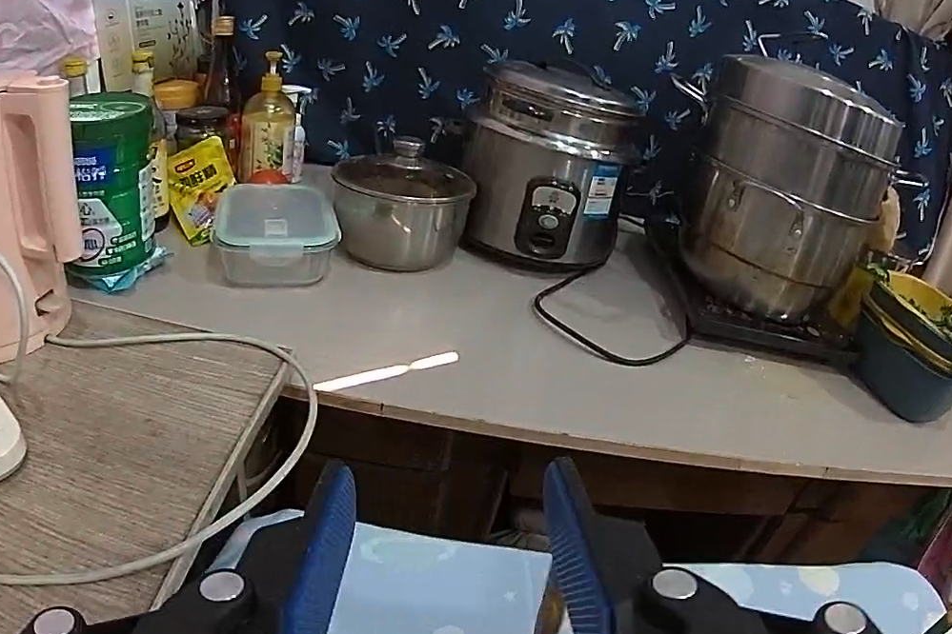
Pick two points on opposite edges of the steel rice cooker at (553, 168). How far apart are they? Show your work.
True size ≈ 21.8 cm
Edge pixels: (467, 146), (623, 187)
Size in pixels = sqrt((623 - 467)^2 + (187 - 146)^2) = 161 px
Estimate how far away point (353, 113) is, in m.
1.027
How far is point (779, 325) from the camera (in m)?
0.696
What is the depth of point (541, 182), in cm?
72.1
